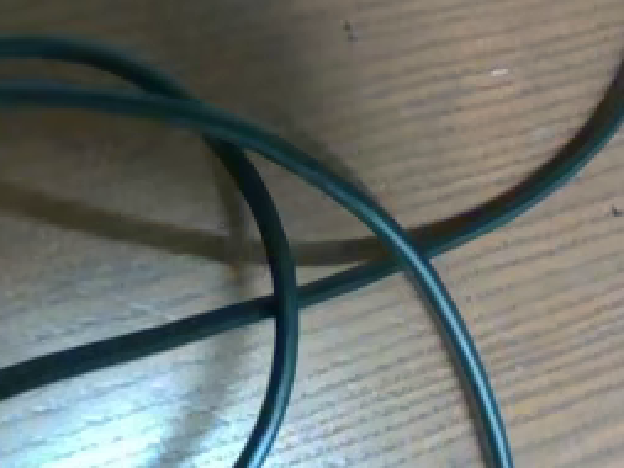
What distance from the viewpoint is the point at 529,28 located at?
0.191 meters

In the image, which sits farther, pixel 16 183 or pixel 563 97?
pixel 563 97

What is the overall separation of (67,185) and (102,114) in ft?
0.051

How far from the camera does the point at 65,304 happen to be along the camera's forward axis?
0.156 meters

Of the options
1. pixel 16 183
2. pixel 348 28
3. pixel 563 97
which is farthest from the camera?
pixel 563 97

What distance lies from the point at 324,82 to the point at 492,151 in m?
0.044

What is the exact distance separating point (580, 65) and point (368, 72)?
0.057m

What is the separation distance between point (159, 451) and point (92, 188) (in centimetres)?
5.5

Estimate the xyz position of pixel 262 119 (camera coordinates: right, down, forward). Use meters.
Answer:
(-0.011, -0.024, 0.168)

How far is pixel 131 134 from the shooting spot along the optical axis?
159 mm

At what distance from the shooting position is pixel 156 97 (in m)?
0.158

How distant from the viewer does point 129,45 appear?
158 millimetres

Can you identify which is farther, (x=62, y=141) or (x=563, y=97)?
(x=563, y=97)

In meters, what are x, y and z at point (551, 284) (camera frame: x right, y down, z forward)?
(0.058, 0.012, 0.196)

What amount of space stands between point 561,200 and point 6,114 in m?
0.128

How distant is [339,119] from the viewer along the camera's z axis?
175 mm

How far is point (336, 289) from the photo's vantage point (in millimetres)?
174

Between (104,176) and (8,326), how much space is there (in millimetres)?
34

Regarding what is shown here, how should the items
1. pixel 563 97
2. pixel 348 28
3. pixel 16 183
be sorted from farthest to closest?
1. pixel 563 97
2. pixel 348 28
3. pixel 16 183

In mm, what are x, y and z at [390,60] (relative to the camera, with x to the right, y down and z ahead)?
(17, -39, 179)

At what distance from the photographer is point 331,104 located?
17.4 centimetres

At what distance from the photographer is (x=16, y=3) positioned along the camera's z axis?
0.494 feet

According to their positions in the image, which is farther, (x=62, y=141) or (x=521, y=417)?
(x=521, y=417)
